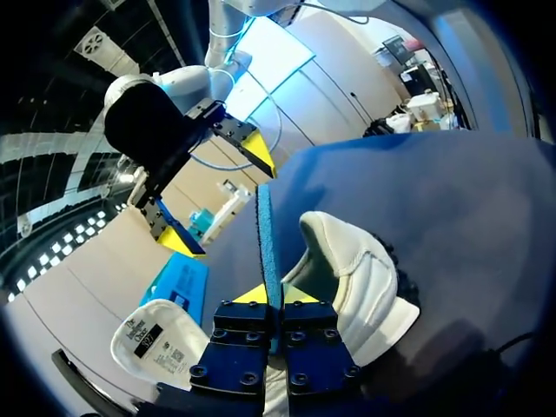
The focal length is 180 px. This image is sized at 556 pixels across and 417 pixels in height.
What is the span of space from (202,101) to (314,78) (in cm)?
227.0

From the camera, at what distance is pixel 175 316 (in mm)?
114

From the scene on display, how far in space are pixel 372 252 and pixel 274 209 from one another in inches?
18.27

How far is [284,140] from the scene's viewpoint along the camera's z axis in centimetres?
201.1

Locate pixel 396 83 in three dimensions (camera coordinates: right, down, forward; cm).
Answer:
(173.0, -185.7, 172.5)

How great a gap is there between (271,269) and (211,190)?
226.7 cm

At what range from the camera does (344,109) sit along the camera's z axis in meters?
1.940

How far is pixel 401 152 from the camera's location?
270mm

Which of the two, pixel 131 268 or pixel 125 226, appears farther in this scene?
pixel 125 226

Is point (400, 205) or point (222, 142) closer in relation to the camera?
point (400, 205)

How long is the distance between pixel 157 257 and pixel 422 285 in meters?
2.849

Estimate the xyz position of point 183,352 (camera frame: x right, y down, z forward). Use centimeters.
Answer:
(-7.8, 11.7, 10.6)

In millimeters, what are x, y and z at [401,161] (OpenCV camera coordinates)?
(216, -89, 255)

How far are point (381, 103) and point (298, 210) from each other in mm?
2534

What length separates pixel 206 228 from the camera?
1.737 metres

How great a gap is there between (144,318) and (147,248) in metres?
2.742

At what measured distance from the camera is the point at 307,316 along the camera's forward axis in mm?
73

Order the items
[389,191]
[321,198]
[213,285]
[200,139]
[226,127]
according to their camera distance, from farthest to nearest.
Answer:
[213,285]
[321,198]
[389,191]
[200,139]
[226,127]

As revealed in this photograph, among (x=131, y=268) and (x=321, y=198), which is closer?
(x=321, y=198)

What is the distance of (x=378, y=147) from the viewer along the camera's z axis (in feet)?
1.133

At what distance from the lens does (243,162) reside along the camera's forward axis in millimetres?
2045

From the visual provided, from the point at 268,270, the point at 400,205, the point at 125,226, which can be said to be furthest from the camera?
the point at 125,226

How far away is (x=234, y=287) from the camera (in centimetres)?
39.1
